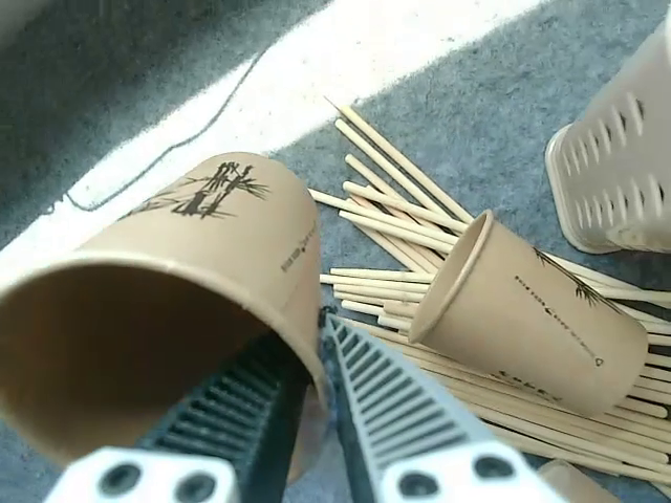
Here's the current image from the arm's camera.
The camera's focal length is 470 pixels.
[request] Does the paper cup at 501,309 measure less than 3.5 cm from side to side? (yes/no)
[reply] no
